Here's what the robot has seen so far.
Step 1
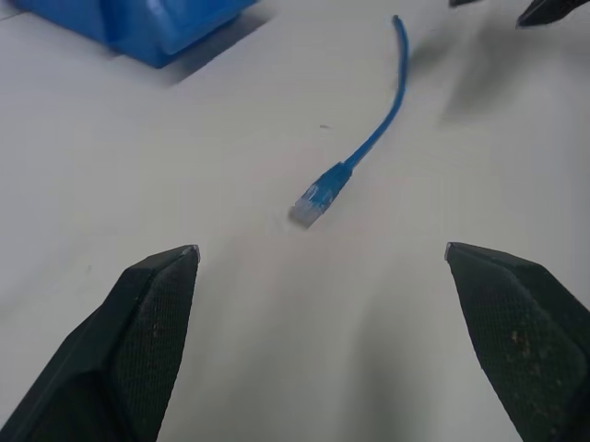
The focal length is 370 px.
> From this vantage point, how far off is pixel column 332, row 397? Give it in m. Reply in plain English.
Roughly 0.131m.
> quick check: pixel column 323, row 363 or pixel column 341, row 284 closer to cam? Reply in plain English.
The closer one is pixel column 323, row 363.
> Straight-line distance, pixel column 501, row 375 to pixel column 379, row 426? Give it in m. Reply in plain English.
Estimated: 0.067m.
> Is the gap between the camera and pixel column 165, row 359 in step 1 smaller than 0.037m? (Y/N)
N
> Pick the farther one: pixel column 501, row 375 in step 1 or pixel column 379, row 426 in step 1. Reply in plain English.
Pixel column 379, row 426 in step 1 is more distant.
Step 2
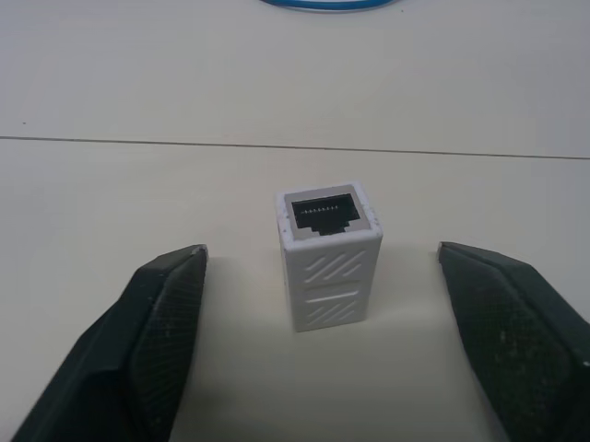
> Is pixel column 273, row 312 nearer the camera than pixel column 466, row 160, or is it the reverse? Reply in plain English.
Pretty sure it's pixel column 273, row 312.
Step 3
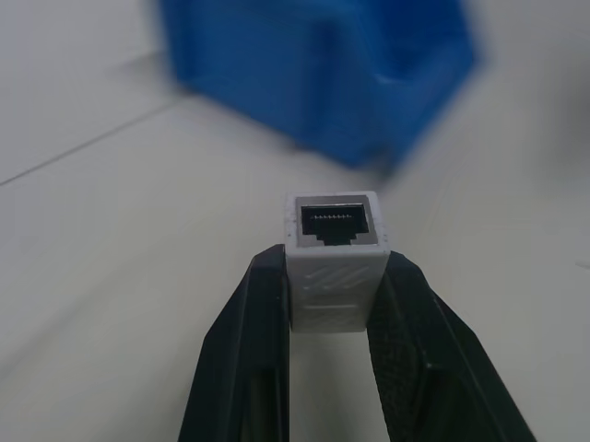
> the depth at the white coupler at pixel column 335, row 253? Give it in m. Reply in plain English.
It's 0.073m away.
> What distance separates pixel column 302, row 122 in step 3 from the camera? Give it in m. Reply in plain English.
Close to 0.180m.
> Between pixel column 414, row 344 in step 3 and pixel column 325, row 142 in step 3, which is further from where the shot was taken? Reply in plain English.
Pixel column 325, row 142 in step 3.
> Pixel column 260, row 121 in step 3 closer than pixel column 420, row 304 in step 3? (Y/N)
N
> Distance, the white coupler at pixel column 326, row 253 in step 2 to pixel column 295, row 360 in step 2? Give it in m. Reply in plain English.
I'd say 0.031m.
